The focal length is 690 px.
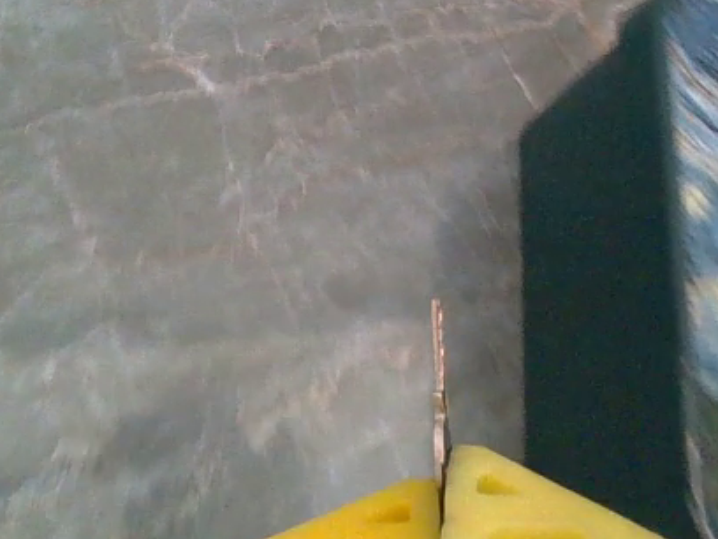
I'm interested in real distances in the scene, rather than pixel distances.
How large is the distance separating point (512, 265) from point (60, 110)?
5.17 inches

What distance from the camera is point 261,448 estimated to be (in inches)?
7.02

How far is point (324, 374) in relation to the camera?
0.610 ft

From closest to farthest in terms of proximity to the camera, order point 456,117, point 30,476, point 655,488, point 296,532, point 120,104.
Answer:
point 296,532, point 655,488, point 30,476, point 120,104, point 456,117

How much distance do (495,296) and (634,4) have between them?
127 mm

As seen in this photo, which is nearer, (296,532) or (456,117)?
(296,532)

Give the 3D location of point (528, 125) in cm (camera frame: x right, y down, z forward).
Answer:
(5.3, -4.4, 20.9)

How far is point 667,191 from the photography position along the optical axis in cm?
13.4

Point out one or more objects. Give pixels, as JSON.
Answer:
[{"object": "thin metal key", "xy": [440, 377]}]

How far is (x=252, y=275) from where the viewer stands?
0.615 feet

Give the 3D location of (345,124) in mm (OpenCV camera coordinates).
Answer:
(-4, -43, 203)

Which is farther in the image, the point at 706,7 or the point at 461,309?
the point at 461,309

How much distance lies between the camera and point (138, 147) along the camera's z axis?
0.618 feet

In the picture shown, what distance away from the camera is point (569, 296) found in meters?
0.174

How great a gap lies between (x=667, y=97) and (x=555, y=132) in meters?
0.051

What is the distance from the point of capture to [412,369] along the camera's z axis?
19.1 centimetres

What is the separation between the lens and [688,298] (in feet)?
0.422
